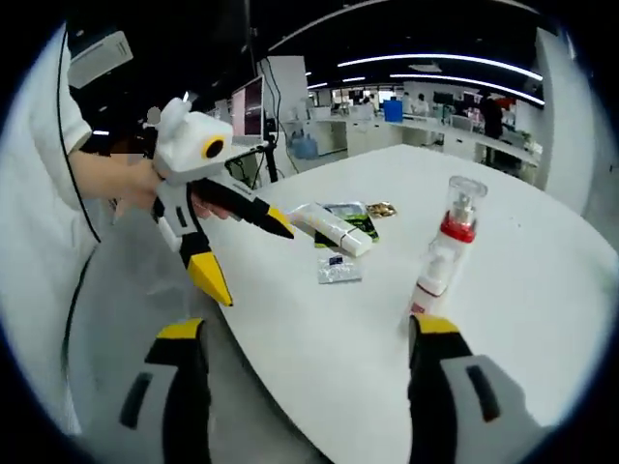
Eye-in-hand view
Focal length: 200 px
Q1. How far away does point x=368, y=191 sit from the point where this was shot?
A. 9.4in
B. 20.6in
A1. B

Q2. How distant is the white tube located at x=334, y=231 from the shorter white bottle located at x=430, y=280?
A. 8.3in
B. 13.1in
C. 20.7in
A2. A

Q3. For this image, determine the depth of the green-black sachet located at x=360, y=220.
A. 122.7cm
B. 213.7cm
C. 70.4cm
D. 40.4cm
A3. D

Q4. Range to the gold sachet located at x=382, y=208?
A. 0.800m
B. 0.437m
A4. B

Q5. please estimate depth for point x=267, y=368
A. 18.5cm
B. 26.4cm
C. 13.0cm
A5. A

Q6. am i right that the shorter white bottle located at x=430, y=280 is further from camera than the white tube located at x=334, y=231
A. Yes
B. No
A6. B

